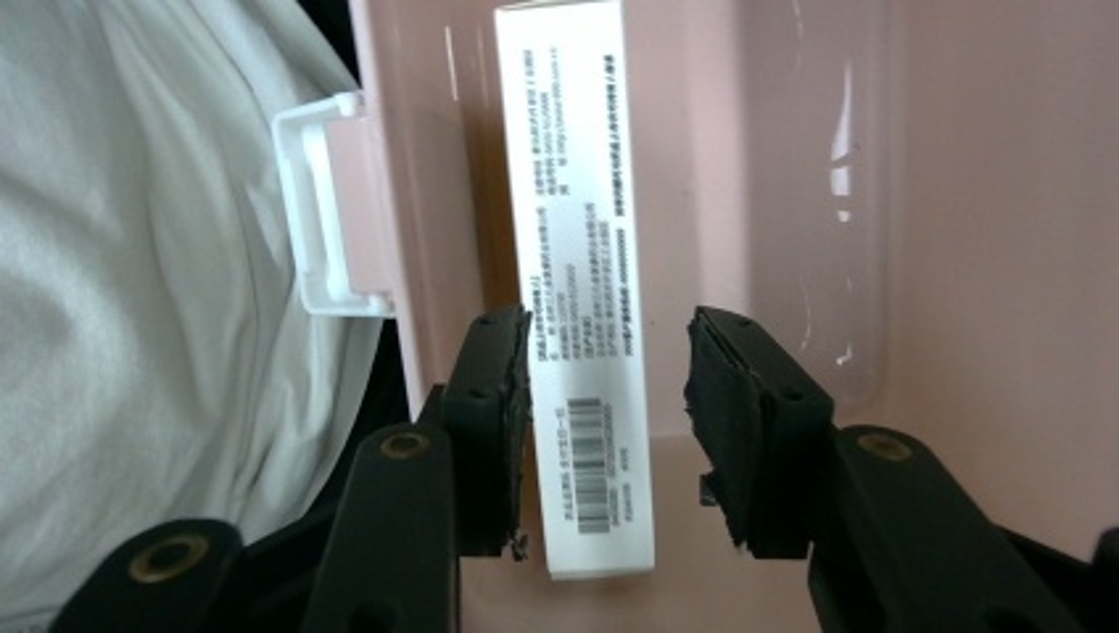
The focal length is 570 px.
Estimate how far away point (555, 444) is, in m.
0.144
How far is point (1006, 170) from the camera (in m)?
0.161
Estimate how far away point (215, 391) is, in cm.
23.5
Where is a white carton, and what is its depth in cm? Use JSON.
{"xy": [574, 265], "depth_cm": 13.4}
